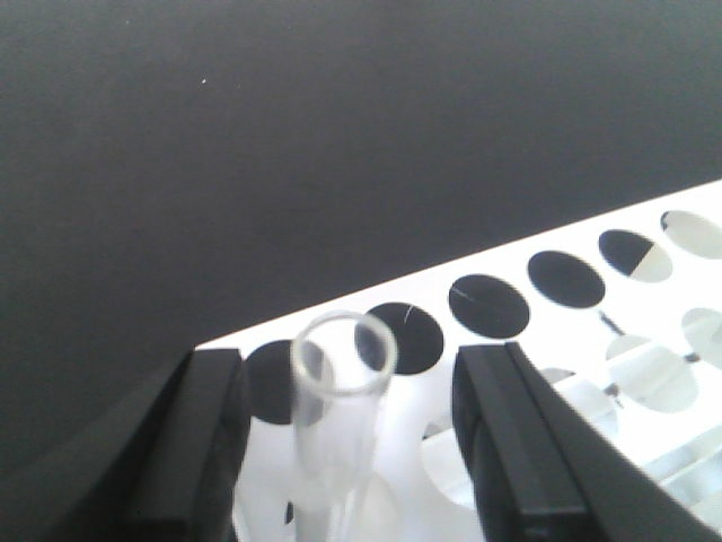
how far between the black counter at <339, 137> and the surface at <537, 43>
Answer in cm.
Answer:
23.4 cm.
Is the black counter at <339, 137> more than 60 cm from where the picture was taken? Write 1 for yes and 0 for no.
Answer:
0
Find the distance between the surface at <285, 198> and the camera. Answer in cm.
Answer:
33.2 cm.
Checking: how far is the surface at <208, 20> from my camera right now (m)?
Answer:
0.474 m.
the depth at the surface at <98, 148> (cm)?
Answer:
34.8 cm.
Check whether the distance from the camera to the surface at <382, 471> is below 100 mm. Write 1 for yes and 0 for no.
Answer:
0
